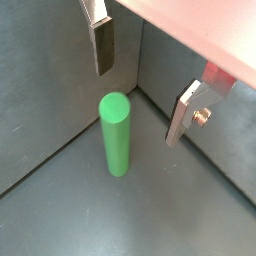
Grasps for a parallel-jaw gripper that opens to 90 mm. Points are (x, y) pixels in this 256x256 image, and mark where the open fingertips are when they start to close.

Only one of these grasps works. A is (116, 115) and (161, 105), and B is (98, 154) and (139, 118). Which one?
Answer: B

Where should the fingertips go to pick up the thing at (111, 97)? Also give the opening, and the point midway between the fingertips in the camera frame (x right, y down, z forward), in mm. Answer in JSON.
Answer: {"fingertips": [[93, 132], [138, 127]], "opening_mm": 53, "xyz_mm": [-10, 1, 187]}

